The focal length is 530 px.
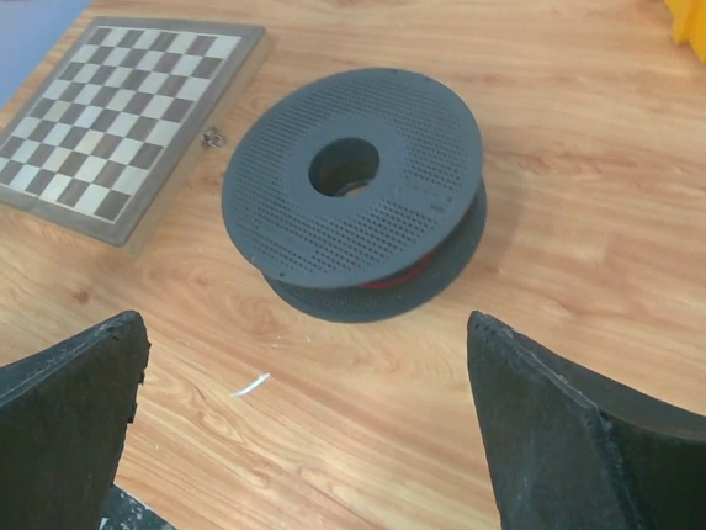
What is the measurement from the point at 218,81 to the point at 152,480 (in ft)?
1.271

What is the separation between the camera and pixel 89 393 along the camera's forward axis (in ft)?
0.364

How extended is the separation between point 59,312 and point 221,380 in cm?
19.7

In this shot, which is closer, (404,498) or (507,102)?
(404,498)

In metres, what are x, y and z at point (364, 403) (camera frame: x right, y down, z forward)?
(0.007, 0.097, 0.373)

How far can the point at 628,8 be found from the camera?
1.571ft

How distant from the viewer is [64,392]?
0.101 m

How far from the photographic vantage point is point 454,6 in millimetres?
540

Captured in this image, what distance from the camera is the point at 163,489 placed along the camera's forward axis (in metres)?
0.380

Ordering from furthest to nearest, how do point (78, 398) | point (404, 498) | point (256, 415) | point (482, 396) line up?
point (256, 415) → point (404, 498) → point (482, 396) → point (78, 398)

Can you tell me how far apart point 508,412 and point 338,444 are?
0.886 feet

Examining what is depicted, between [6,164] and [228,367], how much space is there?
15.57 inches

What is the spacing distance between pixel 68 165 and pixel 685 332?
1.879 feet

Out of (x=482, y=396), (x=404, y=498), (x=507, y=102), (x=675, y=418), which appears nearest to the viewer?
(x=675, y=418)

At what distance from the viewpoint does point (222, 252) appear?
46.9cm

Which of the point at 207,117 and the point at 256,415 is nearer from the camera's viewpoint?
the point at 256,415

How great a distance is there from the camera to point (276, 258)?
367mm

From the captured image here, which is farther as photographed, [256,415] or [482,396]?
[256,415]

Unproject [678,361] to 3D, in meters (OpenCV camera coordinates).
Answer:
(0.200, 0.059, 0.336)

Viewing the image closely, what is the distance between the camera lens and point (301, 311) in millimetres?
420

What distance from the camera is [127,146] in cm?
53.6

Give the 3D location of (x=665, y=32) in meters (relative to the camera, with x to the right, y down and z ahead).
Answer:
(0.263, -0.196, 0.456)

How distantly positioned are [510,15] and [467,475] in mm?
419
